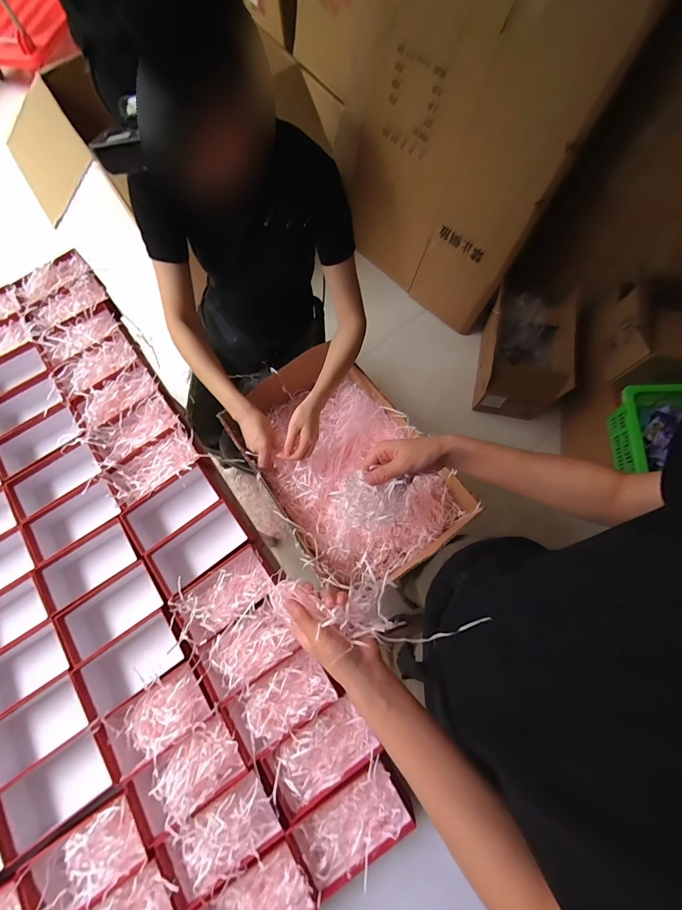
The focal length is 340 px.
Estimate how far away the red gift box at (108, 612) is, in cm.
59.8
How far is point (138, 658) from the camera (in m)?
0.532
